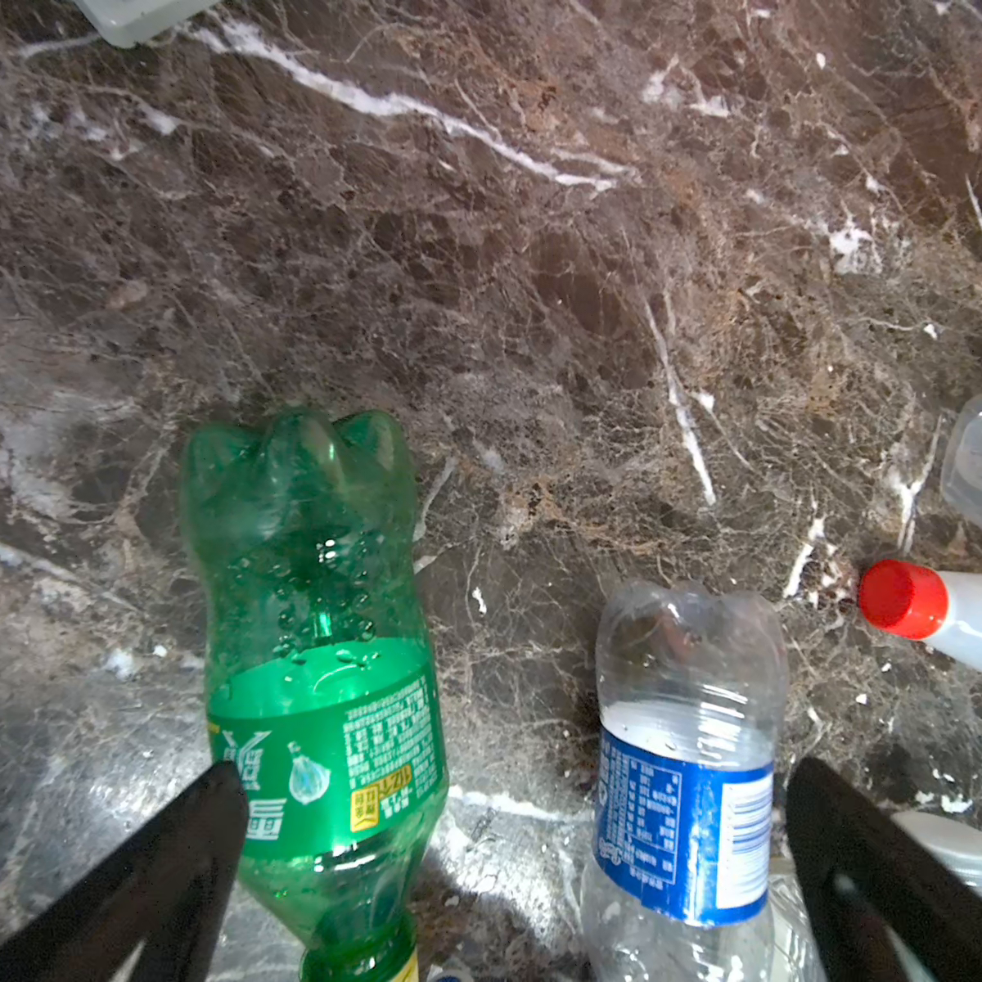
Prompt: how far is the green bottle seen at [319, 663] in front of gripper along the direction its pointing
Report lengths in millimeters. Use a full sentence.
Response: For the fingertips to be even with the green bottle seen at [319, 663], the arm must advance 40 mm.

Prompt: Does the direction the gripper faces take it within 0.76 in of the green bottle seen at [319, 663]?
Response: nope

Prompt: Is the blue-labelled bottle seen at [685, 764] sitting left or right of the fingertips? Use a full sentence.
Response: In this image, the blue-labelled bottle seen at [685, 764] sits on the gripper's right.

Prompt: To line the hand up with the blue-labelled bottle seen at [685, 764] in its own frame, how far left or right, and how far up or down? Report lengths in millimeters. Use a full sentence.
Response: To line the gripper up with the blue-labelled bottle seen at [685, 764] in its own frame, it should move 54 mm right and 60 mm down.

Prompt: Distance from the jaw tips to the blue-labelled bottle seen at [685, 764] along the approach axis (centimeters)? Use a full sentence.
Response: To be level with the blue-labelled bottle seen at [685, 764], the gripper must still advance 5.0 cm.

